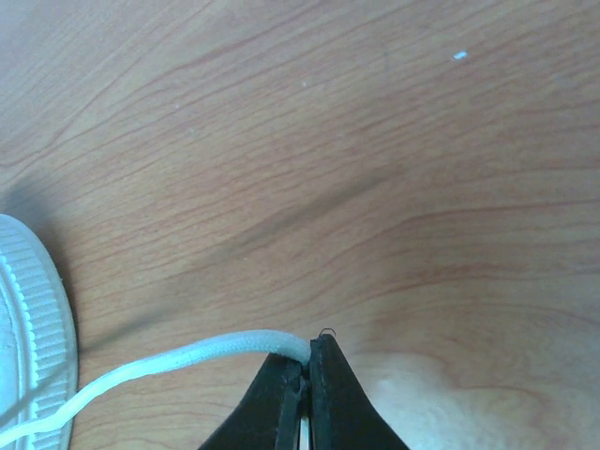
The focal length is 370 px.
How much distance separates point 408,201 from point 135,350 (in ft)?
0.480

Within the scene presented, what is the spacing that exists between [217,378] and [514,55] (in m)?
0.164

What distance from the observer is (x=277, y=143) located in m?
0.151

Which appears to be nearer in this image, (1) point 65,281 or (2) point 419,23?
(2) point 419,23

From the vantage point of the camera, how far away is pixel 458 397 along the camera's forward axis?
0.383ft

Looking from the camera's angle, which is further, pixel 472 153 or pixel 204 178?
pixel 204 178

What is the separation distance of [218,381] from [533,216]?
0.442ft

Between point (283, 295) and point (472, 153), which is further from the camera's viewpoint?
point (283, 295)

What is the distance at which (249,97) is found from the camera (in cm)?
15.9

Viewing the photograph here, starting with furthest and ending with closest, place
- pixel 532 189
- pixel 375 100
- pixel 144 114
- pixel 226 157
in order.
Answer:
pixel 144 114, pixel 226 157, pixel 375 100, pixel 532 189

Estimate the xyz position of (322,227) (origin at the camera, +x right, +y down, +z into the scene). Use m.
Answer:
(0.008, 0.001, 0.141)

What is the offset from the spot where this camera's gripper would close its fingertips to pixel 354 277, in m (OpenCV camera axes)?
(0.019, -0.015, 0.039)

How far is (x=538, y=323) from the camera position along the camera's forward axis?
10.9 centimetres

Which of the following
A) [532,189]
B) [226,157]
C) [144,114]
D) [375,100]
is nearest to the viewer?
[532,189]

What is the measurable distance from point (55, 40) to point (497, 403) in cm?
29.3

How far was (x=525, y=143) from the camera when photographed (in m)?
0.113

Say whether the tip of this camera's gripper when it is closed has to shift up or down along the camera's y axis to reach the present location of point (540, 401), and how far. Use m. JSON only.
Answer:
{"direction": "down", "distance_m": 0.019}

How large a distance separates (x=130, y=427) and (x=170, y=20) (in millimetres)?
202

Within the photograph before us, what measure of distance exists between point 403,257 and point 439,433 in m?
0.058

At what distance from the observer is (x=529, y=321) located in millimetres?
110

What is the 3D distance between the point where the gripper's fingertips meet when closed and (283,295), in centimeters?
5.1

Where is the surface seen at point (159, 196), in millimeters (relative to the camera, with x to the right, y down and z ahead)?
(-68, -14, 178)

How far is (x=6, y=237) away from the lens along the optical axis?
18.6 cm

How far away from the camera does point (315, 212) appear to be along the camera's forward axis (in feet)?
0.467

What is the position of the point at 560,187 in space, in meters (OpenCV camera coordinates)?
(0.078, -0.011, 0.109)

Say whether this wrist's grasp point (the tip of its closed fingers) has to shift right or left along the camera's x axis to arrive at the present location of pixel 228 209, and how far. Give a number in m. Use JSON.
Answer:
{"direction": "left", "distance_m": 0.032}

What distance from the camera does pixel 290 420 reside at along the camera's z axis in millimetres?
64
